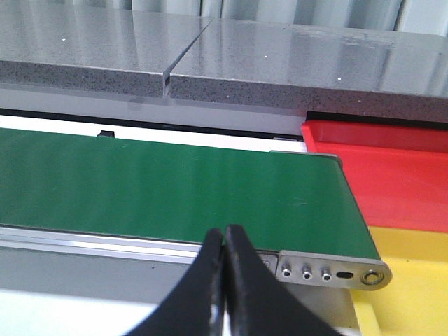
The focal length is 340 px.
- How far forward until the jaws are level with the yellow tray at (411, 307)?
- 13.7 centimeters.
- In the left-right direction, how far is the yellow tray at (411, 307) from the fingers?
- Right: 15.7 centimeters.
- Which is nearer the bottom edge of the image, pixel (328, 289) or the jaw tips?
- Pixel (328, 289).
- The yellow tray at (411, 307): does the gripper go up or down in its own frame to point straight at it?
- Down.
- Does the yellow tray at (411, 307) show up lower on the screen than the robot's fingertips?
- Yes.
